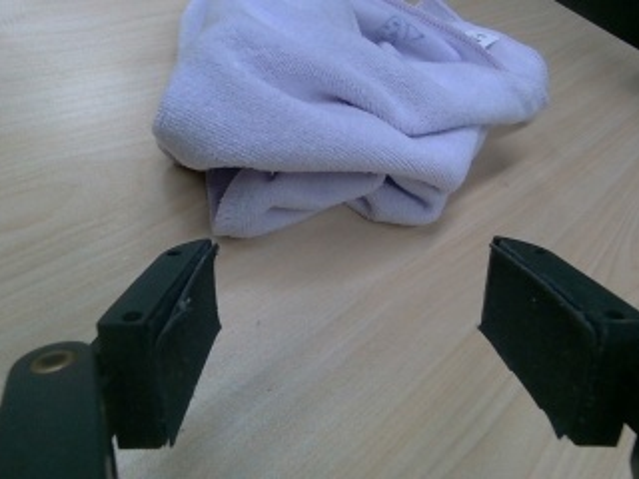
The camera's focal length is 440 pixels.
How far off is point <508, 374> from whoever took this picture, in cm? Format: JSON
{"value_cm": 17.9}
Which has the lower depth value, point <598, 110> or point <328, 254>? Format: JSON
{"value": "point <328, 254>"}
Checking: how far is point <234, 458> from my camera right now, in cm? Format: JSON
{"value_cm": 13.2}
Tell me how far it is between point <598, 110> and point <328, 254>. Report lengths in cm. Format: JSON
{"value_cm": 31.3}
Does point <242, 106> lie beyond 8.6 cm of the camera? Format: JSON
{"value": true}
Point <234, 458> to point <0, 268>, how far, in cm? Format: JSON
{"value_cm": 10.3}
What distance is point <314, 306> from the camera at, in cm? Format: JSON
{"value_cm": 17.4}
